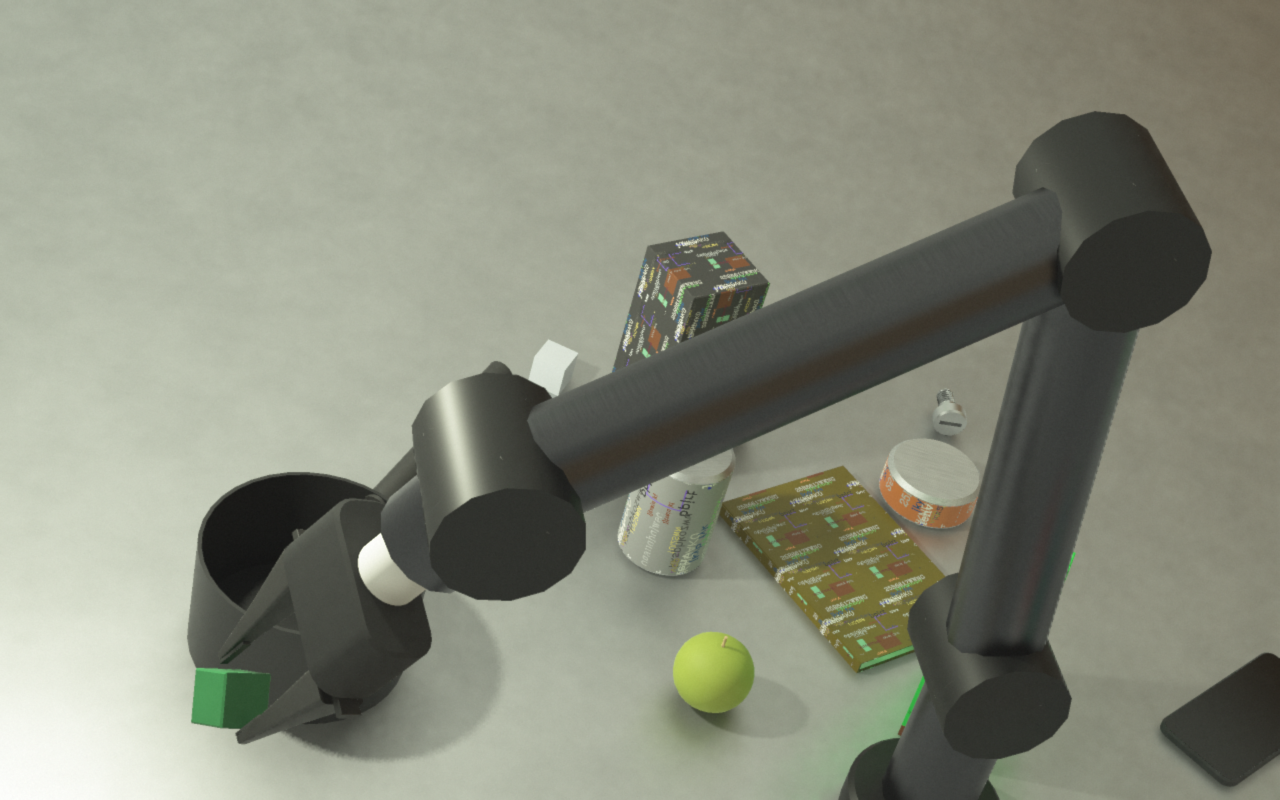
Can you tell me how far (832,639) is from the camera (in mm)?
1954

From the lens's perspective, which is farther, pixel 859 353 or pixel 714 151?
pixel 714 151

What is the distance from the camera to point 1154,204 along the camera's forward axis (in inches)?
55.03

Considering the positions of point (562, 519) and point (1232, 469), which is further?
point (1232, 469)

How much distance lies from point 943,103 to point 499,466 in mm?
1377

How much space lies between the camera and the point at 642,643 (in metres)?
1.909

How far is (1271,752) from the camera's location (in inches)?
77.31

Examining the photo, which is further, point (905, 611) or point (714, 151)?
point (714, 151)

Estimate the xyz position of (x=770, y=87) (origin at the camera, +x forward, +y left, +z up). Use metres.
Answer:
(2.583, -0.139, 0.332)

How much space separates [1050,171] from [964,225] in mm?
62

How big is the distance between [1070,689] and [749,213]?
639 millimetres

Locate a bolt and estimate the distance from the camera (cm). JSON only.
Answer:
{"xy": [948, 414], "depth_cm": 217.8}

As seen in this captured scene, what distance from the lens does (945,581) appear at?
1.718 metres

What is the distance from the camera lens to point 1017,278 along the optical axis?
1.419 m

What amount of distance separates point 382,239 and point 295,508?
44.6 centimetres

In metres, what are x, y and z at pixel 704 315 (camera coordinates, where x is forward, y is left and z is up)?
(1.939, -0.051, 0.067)

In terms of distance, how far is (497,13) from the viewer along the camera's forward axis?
2.573 metres

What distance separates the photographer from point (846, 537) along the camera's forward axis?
204.2cm
